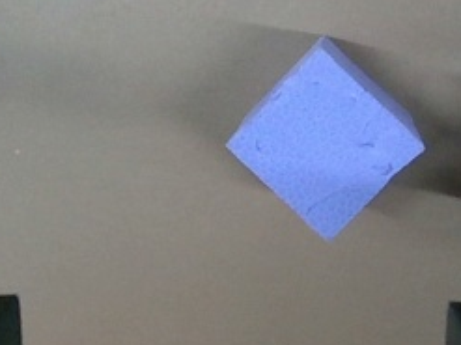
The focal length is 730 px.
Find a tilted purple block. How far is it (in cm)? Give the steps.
Location: (325, 138)
Endpoints: (273, 88), (379, 191)
Apparent size = sqrt((379 - 273)^2 + (191 - 88)^2) = 148 px
Real size ≈ 6.2 cm
Distance = focal length * real size / apparent size = 730 * 6.2 / 148 = 30.6 cm
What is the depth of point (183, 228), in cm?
37.9
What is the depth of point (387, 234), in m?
0.370
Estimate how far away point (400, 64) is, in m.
0.357
